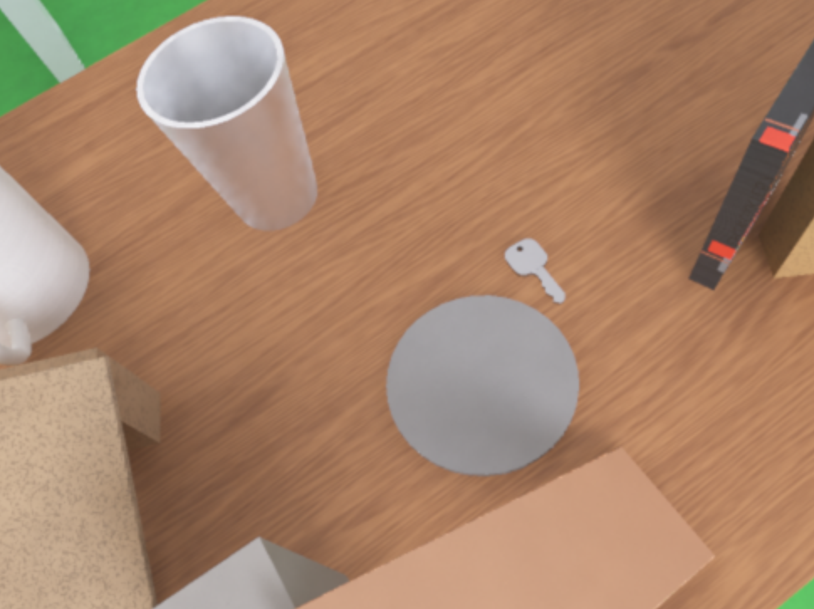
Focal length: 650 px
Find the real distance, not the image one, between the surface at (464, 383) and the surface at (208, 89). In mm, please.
225 millimetres
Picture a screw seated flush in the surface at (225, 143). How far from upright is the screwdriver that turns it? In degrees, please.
83 degrees
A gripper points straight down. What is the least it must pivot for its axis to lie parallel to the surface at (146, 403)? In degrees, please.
0 degrees
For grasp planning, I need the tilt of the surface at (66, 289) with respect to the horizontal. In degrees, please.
88 degrees
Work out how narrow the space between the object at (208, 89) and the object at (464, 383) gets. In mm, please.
109 millimetres
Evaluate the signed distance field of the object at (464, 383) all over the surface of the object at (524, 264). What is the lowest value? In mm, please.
11 millimetres
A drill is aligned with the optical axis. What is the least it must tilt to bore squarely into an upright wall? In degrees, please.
60 degrees
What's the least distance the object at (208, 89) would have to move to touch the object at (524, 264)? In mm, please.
129 millimetres
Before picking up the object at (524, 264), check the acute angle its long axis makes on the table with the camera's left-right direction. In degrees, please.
61 degrees
